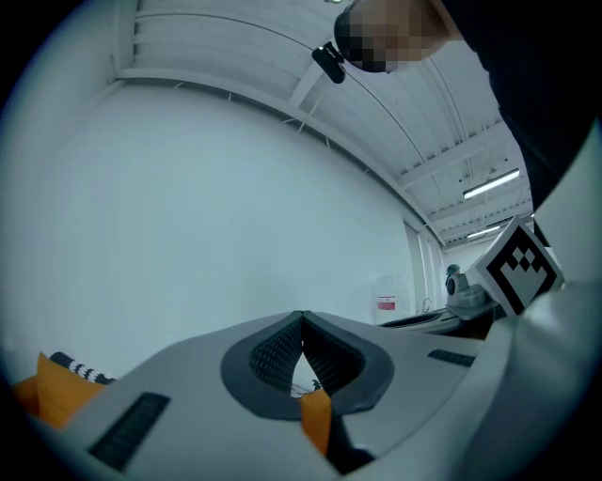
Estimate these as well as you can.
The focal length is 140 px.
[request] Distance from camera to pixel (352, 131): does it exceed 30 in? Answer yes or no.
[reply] yes
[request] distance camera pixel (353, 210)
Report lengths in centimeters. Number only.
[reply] 128.5
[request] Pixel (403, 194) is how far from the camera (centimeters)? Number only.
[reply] 202.7
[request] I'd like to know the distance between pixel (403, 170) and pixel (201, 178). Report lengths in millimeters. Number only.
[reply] 2550
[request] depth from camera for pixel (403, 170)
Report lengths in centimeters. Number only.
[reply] 180.2
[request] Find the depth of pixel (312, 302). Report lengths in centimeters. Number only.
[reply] 78.9
